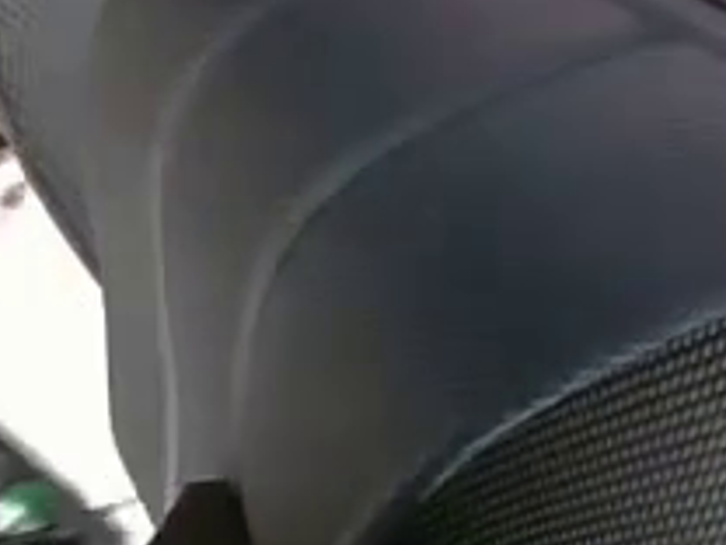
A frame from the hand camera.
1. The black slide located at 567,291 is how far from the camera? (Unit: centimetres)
8.7
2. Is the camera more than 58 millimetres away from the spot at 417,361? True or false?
true
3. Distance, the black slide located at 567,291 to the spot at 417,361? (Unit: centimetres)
1.2
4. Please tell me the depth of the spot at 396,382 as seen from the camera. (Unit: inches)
3.4
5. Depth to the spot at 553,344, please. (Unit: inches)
3.3
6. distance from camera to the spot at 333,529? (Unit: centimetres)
8.5
